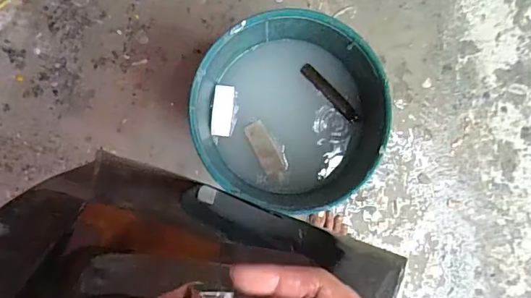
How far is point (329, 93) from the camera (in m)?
0.817
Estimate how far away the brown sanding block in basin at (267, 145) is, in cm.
81.8
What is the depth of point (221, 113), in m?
0.812
